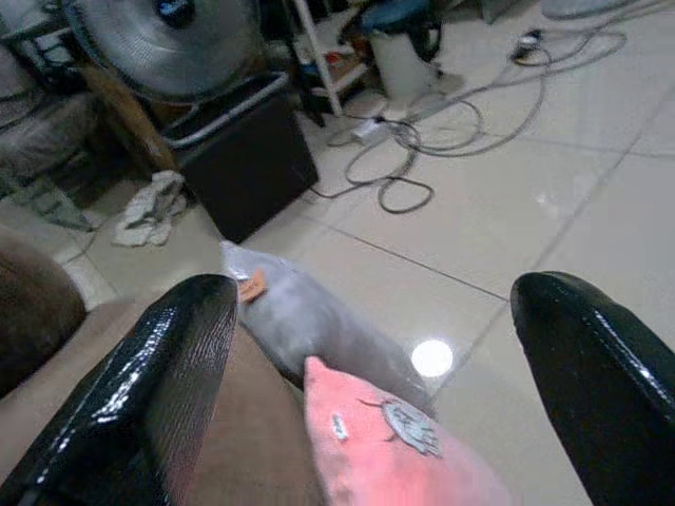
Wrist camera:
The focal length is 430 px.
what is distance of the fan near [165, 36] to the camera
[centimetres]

About 106 centimetres.

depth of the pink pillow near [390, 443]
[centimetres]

About 39 centimetres.

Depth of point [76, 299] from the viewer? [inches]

About 25 inches.

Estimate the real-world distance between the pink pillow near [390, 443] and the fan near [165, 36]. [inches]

About 42 inches.

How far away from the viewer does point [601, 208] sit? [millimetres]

About 933 millimetres.

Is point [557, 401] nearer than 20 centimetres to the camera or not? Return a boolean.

True

